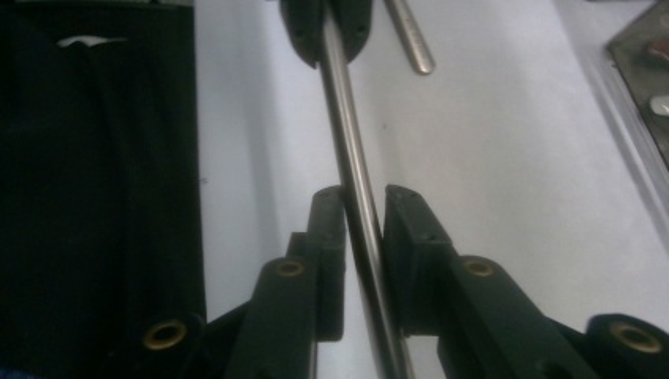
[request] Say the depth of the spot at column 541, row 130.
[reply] Approx. 19.9 cm.
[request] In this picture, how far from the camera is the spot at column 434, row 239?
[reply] Approx. 7.6 cm.
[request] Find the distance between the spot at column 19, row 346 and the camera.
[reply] Approx. 15.3 cm.
